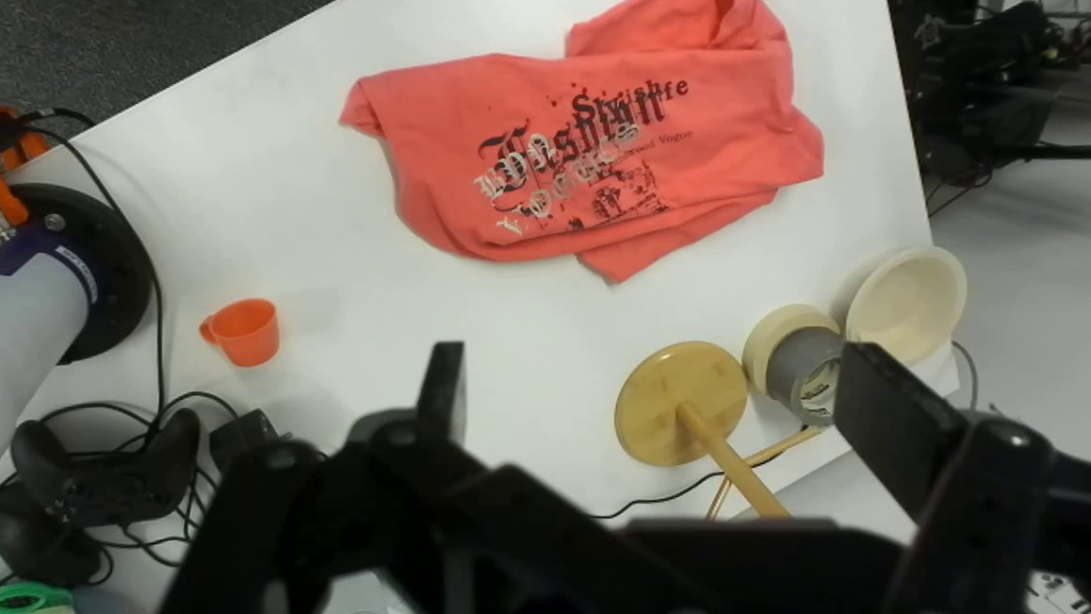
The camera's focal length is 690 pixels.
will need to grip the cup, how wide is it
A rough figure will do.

My estimate is 56mm.

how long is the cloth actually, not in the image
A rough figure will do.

Looks like 399mm.

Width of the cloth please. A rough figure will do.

235mm wide.

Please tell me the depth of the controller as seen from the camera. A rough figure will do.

639mm from the camera.

